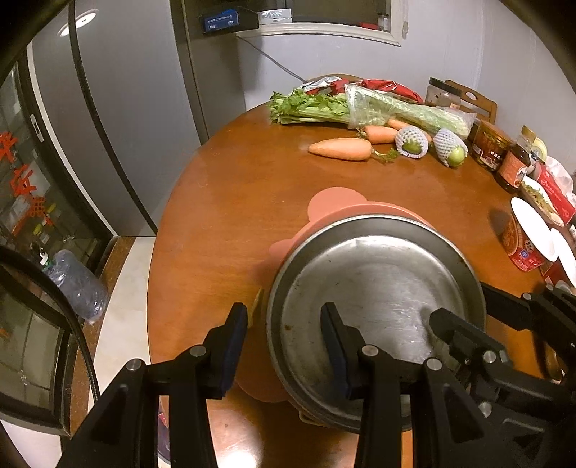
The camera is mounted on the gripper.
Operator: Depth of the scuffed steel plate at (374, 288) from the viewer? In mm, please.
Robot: 138 mm.
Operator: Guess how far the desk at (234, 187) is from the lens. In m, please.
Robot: 0.259 m.
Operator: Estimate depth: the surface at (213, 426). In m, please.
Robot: 0.114 m.
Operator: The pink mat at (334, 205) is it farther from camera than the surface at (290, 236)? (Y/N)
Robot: N.
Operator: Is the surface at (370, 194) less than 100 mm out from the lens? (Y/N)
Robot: N.
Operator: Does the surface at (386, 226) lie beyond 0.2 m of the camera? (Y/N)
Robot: N.
